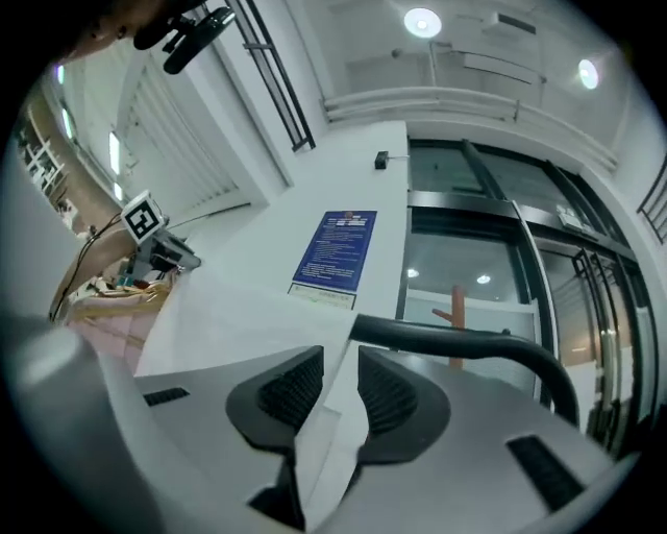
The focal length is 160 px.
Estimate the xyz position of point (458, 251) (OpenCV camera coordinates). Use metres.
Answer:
(0.873, -0.127, 0.985)

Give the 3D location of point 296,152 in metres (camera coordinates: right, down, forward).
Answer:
(-0.568, -1.584, 1.822)

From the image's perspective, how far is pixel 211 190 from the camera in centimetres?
159.6

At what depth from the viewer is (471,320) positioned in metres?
0.687

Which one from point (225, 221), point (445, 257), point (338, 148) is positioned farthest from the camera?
point (338, 148)

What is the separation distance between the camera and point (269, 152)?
3.551 feet

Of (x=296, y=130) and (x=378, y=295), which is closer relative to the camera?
(x=378, y=295)

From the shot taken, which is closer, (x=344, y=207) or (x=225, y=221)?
(x=344, y=207)

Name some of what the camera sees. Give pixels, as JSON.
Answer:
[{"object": "black rail", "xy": [459, 339]}]

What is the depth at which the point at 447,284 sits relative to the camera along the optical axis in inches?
34.85

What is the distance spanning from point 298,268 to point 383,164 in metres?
0.940

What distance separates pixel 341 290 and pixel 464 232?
3.649 feet

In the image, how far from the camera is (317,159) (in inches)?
60.17

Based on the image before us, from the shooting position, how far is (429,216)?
1.076m

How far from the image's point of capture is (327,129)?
91.01 inches

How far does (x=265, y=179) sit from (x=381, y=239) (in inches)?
42.52

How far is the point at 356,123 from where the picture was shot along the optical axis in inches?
84.24

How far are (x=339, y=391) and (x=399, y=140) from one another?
6.700 feet
